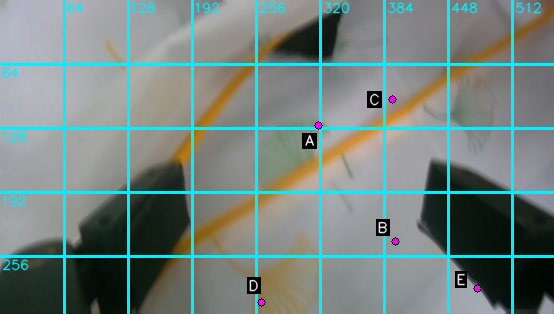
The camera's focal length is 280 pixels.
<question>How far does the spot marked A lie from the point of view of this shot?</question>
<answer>Roughly 0.166 metres.</answer>
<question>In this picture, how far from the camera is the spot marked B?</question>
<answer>Roughly 0.160 metres.</answer>
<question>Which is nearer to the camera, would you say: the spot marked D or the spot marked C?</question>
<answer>The spot marked D.</answer>
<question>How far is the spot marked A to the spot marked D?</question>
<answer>Roughly 0.097 metres.</answer>
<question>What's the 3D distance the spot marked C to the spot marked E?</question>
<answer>Roughly 0.126 metres.</answer>
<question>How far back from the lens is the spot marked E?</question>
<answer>Roughly 0.168 metres.</answer>
